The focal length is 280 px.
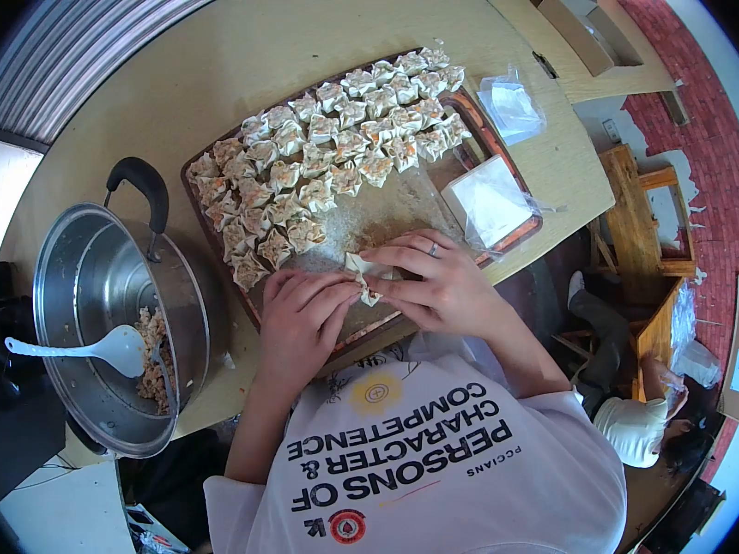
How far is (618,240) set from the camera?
1.092 m

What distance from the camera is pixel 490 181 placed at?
10.94 inches

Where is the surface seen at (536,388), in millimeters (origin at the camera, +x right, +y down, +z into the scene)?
(221, 146, 306)

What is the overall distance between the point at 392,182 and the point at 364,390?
22.1 cm

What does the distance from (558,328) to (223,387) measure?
5.742ft

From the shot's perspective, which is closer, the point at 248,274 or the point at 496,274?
the point at 248,274

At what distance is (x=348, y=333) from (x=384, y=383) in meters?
0.072

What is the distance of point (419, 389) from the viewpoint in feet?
0.803

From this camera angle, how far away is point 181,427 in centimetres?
30.7

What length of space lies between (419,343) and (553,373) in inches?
7.58

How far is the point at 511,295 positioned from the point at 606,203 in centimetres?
113.5

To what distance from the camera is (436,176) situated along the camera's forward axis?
307 mm

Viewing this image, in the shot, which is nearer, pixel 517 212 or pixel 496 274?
pixel 517 212

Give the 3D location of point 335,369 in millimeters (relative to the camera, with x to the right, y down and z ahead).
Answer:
(-41, 112, 331)

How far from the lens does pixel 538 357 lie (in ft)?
0.973

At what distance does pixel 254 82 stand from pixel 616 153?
157.3 centimetres

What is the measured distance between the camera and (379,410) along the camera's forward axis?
9.33 inches

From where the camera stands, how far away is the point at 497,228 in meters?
0.283

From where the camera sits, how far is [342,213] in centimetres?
30.1

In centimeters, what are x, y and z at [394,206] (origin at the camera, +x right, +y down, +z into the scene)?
(2.7, -7.7, 30.5)
